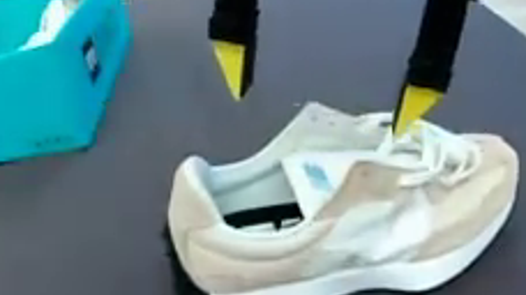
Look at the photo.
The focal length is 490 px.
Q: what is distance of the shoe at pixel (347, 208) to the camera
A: about 29 centimeters
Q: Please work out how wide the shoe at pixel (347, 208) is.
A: about 13 centimeters
